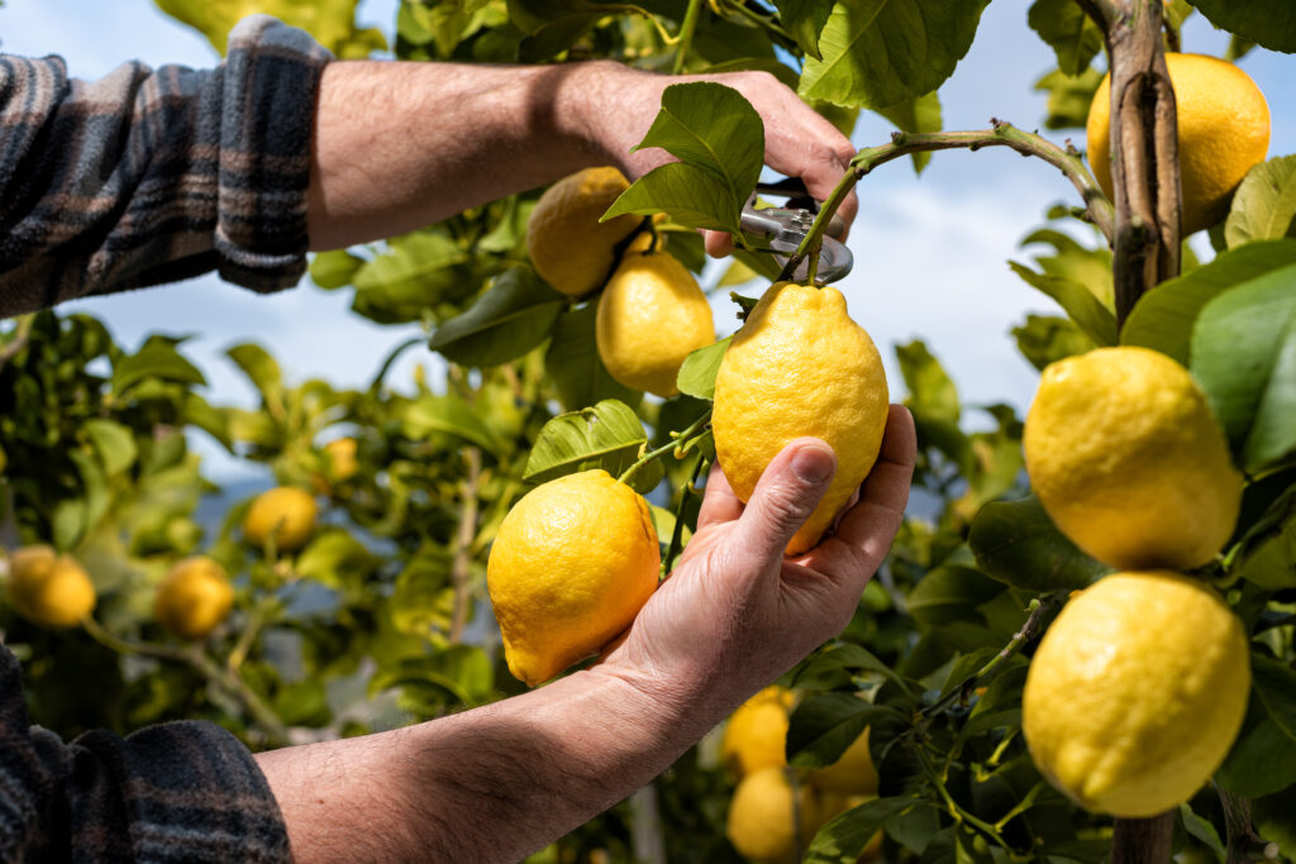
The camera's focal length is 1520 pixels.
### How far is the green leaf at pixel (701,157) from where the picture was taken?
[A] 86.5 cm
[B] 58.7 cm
B

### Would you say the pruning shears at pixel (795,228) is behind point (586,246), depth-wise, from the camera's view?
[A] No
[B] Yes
A

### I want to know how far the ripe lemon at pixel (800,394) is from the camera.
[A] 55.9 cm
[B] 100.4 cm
A

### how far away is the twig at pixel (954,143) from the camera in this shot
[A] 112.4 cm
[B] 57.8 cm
B

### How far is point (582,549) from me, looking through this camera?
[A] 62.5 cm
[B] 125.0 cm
A

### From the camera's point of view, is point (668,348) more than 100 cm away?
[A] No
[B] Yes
A

